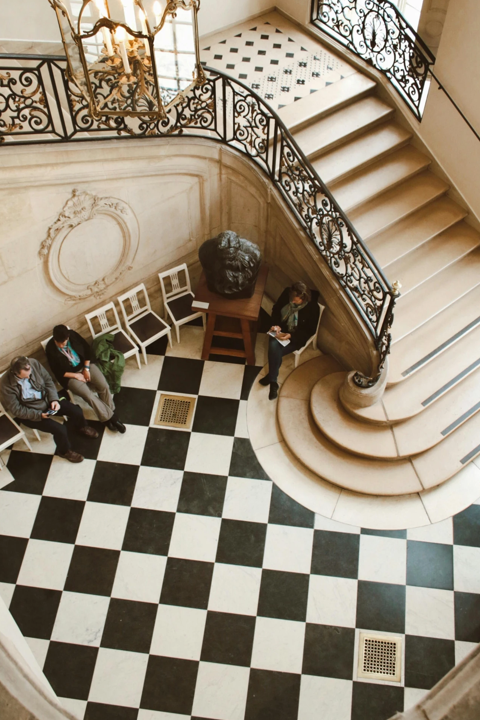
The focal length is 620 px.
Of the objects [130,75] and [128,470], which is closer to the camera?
[130,75]

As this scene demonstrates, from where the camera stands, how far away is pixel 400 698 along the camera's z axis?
4.80 m

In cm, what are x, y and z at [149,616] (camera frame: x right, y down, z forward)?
(-73, 207, 516)

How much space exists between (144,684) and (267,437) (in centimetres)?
233

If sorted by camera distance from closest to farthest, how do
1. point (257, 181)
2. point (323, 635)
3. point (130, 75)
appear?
point (130, 75) → point (323, 635) → point (257, 181)

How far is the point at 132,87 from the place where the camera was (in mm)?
3626

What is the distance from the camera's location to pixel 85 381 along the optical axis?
591cm

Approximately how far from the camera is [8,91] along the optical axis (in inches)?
202

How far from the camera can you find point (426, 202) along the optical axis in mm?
6600

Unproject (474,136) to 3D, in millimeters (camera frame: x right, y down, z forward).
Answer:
(2319, -2213, 6104)

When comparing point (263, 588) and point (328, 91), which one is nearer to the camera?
point (263, 588)

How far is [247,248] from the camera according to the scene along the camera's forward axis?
19.0 feet

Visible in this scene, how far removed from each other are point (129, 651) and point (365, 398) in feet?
9.56

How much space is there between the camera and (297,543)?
18.0ft

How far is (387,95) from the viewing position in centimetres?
688

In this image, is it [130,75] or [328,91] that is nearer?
[130,75]

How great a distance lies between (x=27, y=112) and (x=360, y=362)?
3760 millimetres

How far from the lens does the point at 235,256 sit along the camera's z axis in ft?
18.7

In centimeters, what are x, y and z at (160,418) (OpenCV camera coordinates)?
(-79, 58, 623)

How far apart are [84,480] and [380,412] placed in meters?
2.82

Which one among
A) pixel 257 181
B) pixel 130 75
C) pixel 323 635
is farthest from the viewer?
pixel 257 181

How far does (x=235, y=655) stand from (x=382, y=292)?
10.4 ft

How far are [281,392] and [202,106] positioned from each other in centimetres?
283
